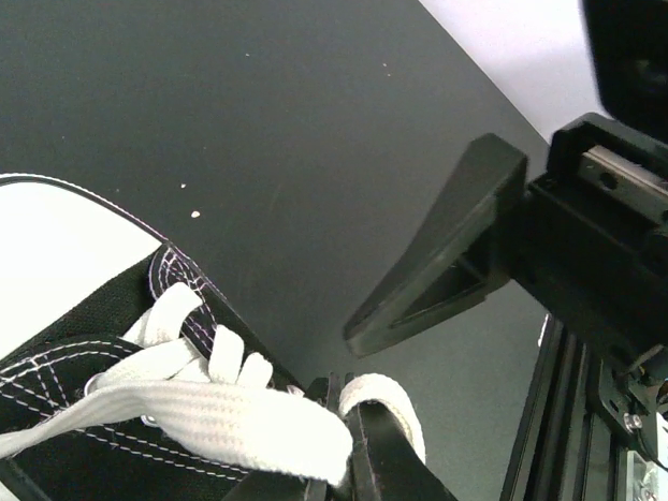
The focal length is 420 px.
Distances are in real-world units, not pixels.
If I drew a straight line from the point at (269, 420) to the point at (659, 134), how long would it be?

4.5 in

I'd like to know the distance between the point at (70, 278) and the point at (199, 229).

3.4 in

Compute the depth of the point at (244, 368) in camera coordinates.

5.2 in

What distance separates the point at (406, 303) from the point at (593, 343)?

2.8 in

